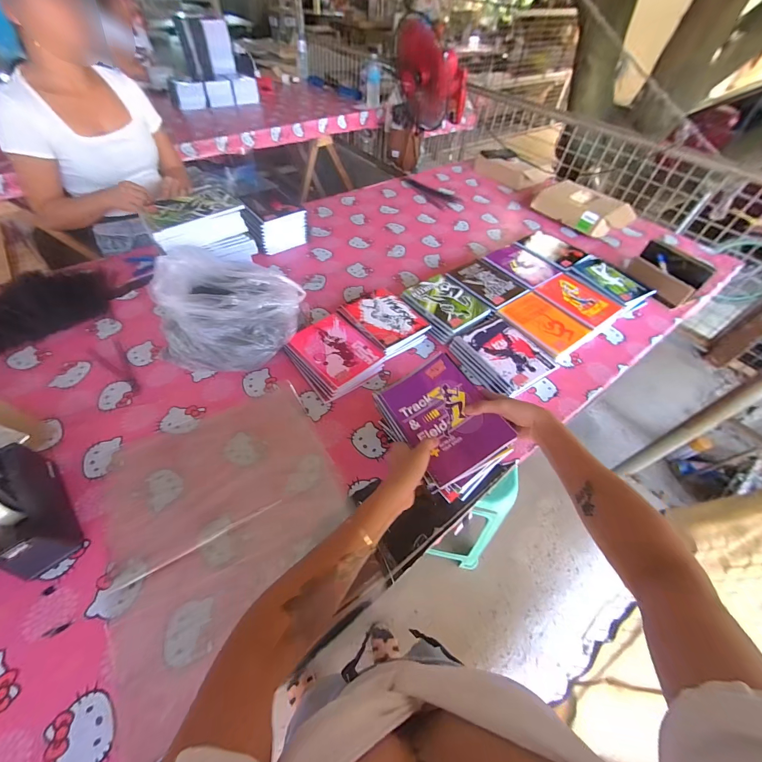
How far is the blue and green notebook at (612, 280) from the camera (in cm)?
100.5
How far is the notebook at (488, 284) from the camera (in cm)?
96.1
